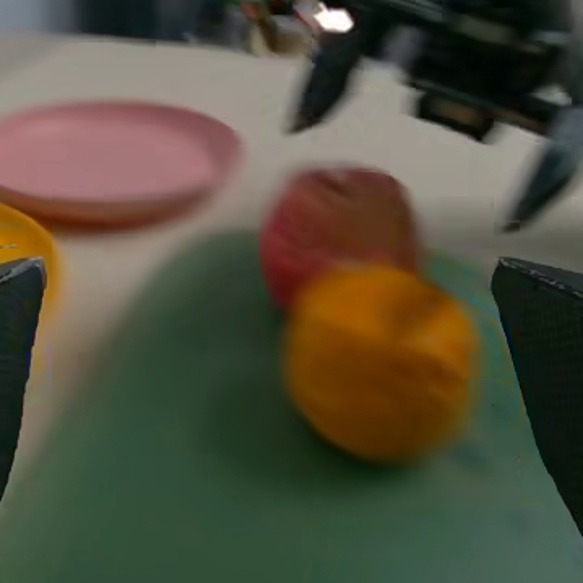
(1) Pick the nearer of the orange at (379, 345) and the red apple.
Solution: orange
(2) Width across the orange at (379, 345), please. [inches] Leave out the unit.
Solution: 2.6
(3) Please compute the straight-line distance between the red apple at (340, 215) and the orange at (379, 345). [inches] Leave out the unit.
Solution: 3.0
